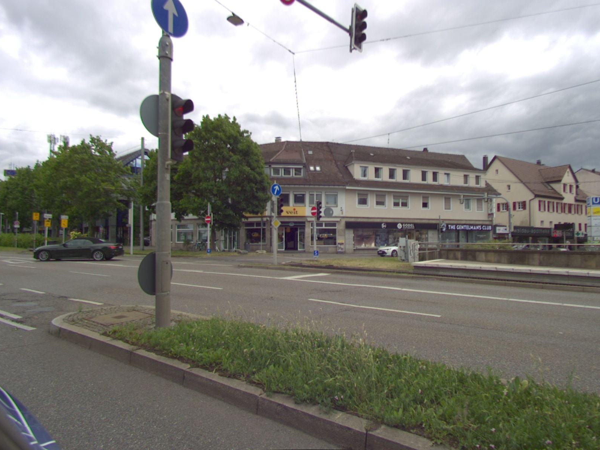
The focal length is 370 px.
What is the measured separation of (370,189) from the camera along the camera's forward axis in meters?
38.7

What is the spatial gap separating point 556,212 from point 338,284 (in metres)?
51.9

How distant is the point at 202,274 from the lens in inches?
664

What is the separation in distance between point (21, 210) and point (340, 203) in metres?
59.8

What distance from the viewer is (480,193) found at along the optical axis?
4339 cm

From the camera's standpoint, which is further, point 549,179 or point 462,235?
point 549,179

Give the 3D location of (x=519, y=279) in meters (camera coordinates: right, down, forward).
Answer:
(8.56, 2.08, 14.24)

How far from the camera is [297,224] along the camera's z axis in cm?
3805

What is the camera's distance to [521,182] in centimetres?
4984

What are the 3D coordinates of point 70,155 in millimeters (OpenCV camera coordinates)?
(-27499, -8149, 46055)

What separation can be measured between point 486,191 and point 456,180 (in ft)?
13.9

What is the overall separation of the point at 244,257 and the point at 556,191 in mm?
47848

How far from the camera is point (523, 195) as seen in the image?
49.7m

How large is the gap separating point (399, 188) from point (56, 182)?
139ft

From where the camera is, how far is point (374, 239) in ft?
135

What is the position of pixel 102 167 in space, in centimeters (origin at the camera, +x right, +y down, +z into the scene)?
(-2429, -686, 4706)

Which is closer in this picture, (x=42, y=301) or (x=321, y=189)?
(x=42, y=301)

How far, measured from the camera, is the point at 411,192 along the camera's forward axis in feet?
132

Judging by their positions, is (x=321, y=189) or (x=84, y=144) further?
(x=84, y=144)

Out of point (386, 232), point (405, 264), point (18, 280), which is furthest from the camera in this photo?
point (386, 232)

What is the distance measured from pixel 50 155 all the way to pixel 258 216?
38.7 m

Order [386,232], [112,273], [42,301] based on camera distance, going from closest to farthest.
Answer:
[42,301] → [112,273] → [386,232]

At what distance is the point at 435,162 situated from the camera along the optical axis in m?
46.9
